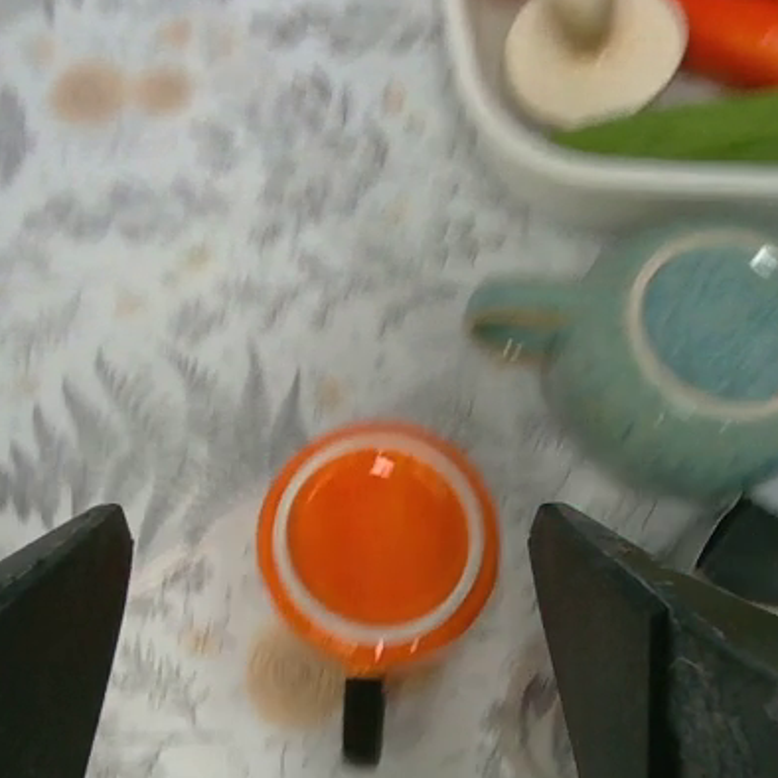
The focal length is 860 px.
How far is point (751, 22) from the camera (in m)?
0.392
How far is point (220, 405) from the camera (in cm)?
39.4
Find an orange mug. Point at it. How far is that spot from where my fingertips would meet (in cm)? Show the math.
Where the fingertips would meet: at (329, 523), depth ≈ 14.9 cm
Orange mug: at (376, 526), depth ≈ 28.1 cm
Forward = object depth − fingertip depth = 28.1 − 14.9 = 13.2 cm
Right of the fingertips ≈ 1.5 cm
Down from the fingertips ≈ 1.7 cm
Straight-line distance = √(forward² + right² + down²) = √(13.2² + 1.5² + 1.7²) = 13.4 cm
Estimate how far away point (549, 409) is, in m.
0.383
